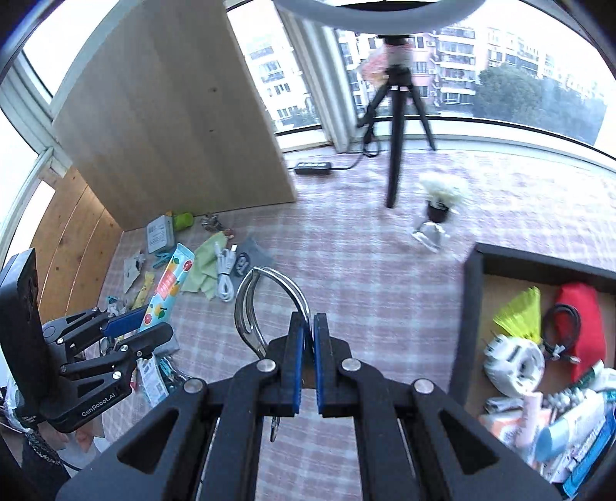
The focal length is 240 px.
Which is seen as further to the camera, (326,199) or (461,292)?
(326,199)

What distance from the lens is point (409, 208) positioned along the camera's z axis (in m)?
0.300

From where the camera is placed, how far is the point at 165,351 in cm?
30.5

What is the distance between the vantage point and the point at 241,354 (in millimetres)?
278

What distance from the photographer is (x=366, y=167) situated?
35.5 cm

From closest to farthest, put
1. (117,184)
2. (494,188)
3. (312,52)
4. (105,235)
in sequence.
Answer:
(312,52), (494,188), (117,184), (105,235)

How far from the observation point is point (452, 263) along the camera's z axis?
9.78 inches

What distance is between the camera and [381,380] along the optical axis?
0.069 metres

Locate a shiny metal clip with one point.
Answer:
(240,312)

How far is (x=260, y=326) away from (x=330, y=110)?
1.078ft

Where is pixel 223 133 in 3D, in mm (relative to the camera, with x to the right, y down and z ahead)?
(-117, -171, 281)

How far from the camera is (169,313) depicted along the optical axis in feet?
0.555

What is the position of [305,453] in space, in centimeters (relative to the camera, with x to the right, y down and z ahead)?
(-0.3, 22.1, 20.0)

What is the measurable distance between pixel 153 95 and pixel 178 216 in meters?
0.244

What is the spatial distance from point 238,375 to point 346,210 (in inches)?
11.36

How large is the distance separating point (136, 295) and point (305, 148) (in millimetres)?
453

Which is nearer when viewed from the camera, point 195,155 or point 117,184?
point 195,155

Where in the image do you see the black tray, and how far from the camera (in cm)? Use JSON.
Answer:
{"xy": [467, 308], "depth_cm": 19.9}

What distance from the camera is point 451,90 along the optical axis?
0.921 feet
